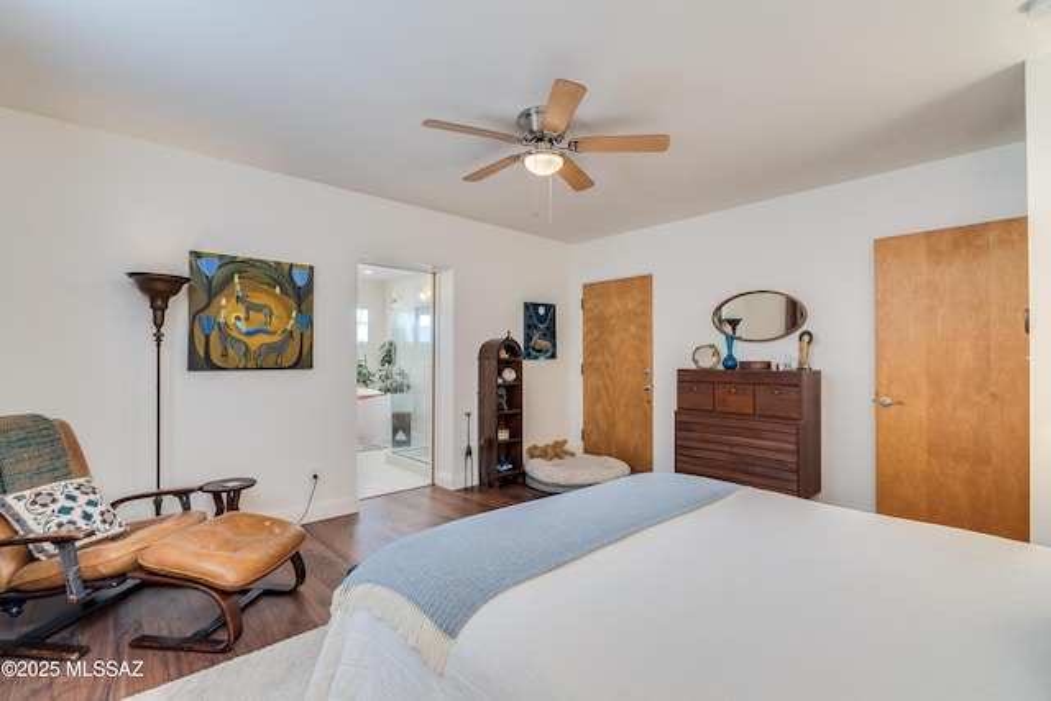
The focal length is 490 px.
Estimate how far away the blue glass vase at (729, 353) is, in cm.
397.3
